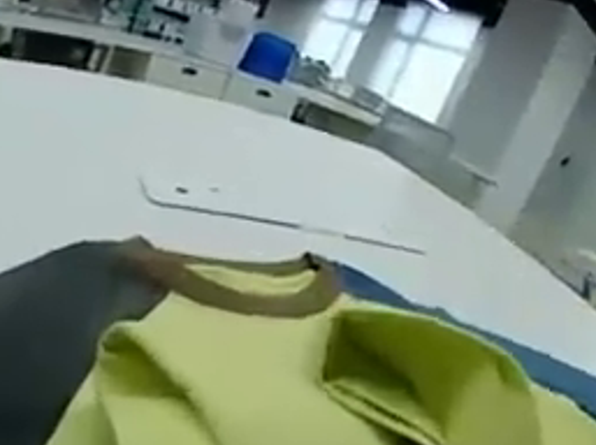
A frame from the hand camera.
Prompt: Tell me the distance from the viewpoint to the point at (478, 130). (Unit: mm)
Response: approx. 4446 mm

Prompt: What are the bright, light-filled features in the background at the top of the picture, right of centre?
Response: Windows

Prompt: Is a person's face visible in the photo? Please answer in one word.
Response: No

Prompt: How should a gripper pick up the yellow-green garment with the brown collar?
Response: It should pinch a raised fold of the fabric gently and lift slowly to avoid stretching or snagging it.

